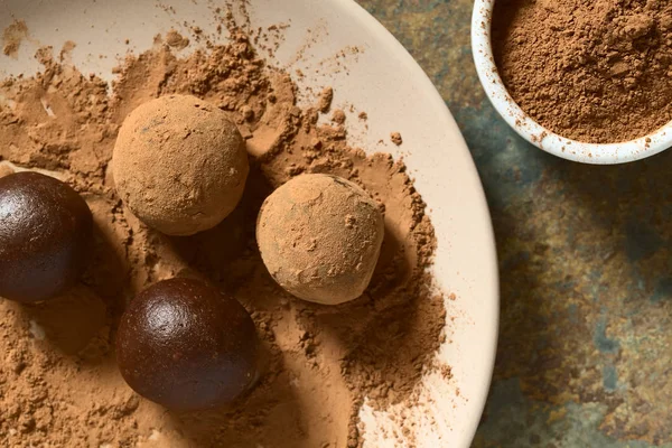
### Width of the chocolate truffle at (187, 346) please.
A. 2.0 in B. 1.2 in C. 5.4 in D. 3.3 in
B. 1.2 in

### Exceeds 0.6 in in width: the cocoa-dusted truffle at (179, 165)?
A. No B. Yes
B. Yes

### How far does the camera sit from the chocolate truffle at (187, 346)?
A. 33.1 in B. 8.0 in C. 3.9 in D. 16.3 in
B. 8.0 in

